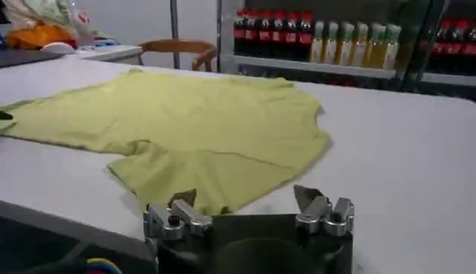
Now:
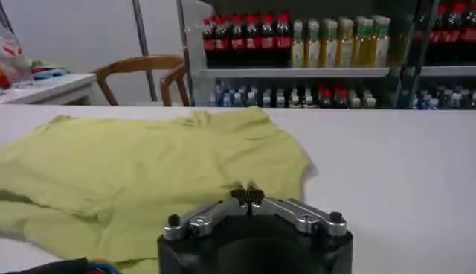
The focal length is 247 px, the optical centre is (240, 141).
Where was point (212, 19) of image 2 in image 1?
[244, 12]
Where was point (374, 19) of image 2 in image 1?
[387, 27]
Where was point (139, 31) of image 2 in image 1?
[173, 16]
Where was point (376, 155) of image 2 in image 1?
[367, 111]
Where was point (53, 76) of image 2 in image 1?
[107, 45]
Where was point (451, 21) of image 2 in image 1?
[455, 35]
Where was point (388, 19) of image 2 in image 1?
[399, 28]
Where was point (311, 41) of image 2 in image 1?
[329, 40]
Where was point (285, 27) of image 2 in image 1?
[307, 26]
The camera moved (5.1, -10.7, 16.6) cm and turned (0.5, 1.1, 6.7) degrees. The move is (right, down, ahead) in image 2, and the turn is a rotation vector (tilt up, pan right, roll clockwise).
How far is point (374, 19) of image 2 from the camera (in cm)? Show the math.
Match in image 1: (387, 27)
Lens distortion: small
Corrected for the turn = (387, 27) rotated by (-0.5, -1.1, -6.7) degrees = (366, 15)
Disparity in x = 366 - 374 = -8 px, too small to triangulate
Depth by eye: about 106.1 cm
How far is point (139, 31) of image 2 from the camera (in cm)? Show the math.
Match in image 1: (173, 16)
Lens distortion: small
Corrected for the turn = (173, 16) rotated by (-0.5, -1.1, -6.7) degrees = (154, 27)
Disparity in x = 154 - 139 = 15 px
Pixels from centre = 154 - 240 = -86 px
Depth = (focal length * move right - pixels from centre * move ahead) / disparity = (247 * 5.1 - (-86) * 16.6) / 15 = (1259.7 - (-1427.6)) / 15 = 2687.3 / 15 = 179.2 cm
